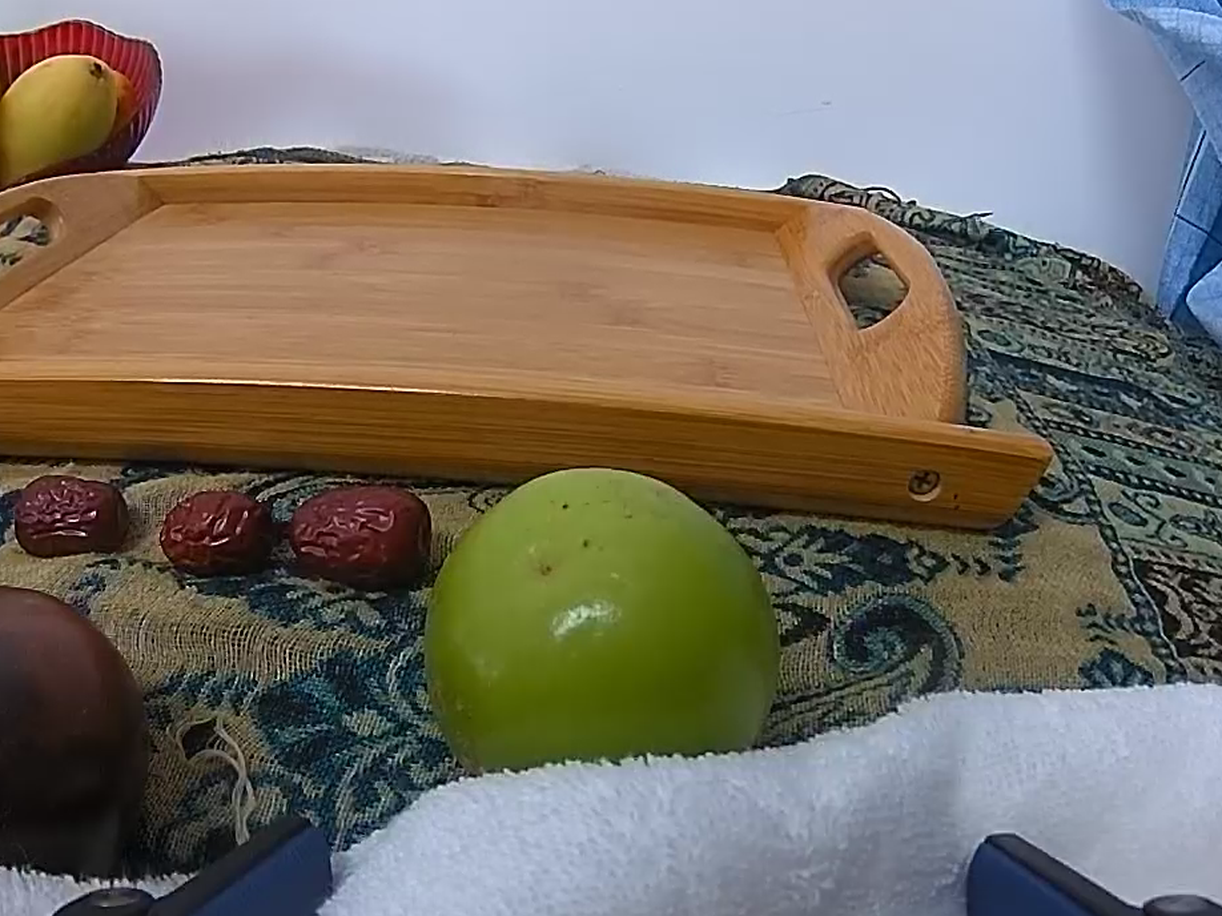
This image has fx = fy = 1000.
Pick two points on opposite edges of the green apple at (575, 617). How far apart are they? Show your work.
Actual size ≈ 5.4 cm
Edges: (425, 630), (772, 601)
Apparent size = √((772 − 425)² + (630 − 601)²) = 348 px
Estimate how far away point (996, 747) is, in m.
0.15
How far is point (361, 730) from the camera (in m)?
0.18
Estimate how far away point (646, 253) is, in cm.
38.1
